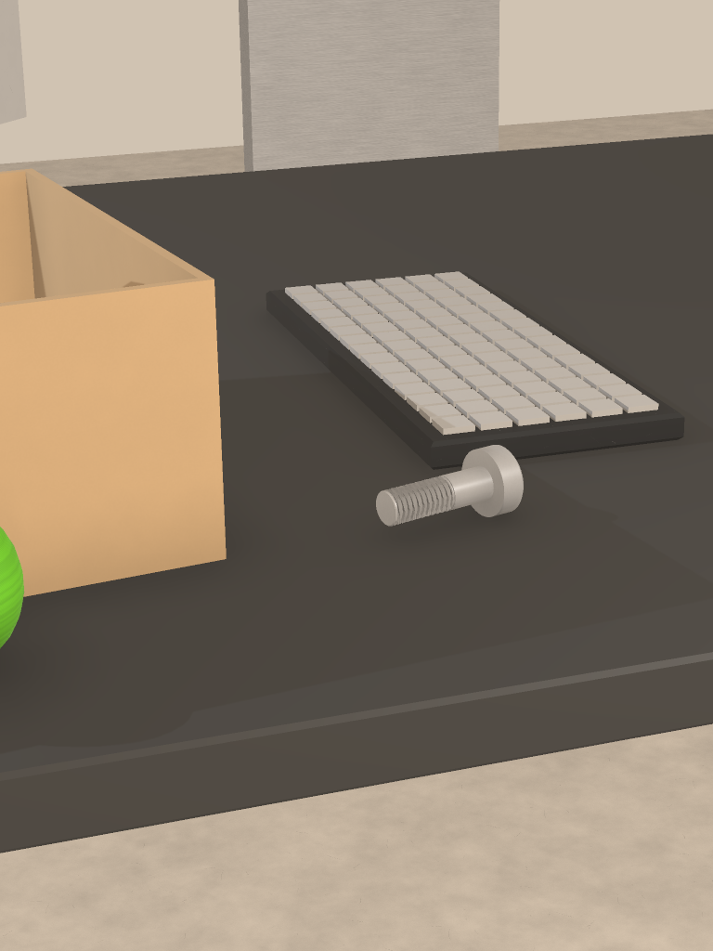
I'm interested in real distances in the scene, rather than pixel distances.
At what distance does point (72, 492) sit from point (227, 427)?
0.686 ft

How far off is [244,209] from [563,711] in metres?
0.821

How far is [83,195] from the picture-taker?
151.7 centimetres

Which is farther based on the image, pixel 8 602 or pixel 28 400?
pixel 28 400

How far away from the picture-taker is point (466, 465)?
2.816 feet

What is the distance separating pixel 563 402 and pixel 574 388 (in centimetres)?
2.4

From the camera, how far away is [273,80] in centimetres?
248.7

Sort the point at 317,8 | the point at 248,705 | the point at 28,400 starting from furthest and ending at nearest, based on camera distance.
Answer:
the point at 317,8 > the point at 28,400 > the point at 248,705

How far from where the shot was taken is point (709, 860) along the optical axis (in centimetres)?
187.8

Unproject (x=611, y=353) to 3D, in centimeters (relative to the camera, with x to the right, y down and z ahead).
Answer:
(14.2, -6.8, 108.8)

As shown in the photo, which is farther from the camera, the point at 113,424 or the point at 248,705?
the point at 113,424

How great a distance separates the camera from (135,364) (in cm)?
77.0

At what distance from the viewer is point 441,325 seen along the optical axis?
1.086 m

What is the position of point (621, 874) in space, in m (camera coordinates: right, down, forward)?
(0.253, 0.380, 1.857)

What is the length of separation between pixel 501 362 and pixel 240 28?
5.169 ft

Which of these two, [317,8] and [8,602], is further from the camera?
[317,8]

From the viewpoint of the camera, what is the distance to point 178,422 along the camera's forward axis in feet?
2.577

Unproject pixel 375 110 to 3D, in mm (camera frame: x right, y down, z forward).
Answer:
(25, -477, 2544)

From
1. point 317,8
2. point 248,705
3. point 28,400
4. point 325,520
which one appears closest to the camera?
point 248,705

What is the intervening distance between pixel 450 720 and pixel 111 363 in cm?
19.9

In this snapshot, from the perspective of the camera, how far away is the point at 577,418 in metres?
0.936

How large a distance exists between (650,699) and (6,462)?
0.264 m

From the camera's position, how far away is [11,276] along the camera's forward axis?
100.3cm
